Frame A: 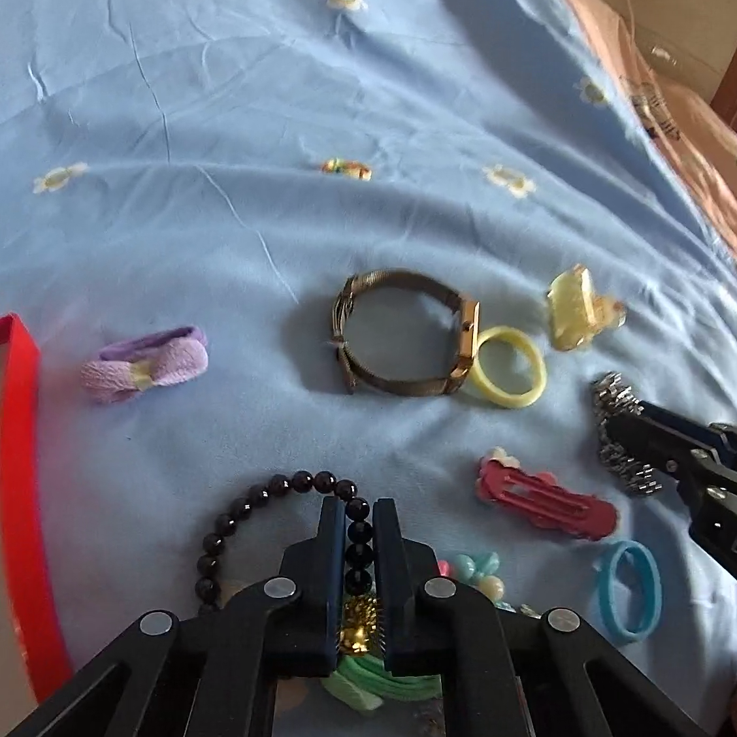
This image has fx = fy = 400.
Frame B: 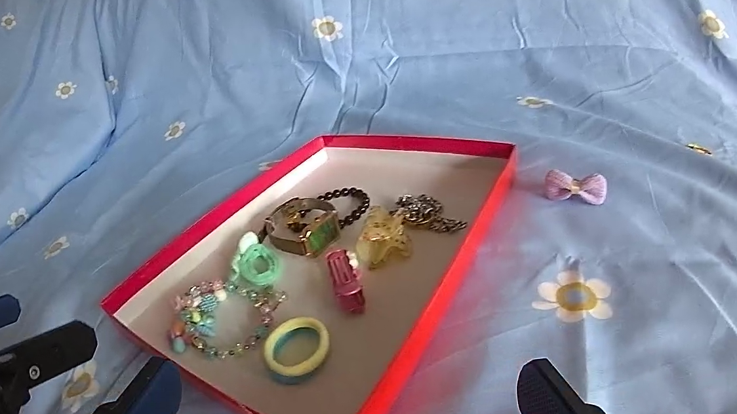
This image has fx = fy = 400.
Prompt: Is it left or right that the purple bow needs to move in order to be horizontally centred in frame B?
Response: left

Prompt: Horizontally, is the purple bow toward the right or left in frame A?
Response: left

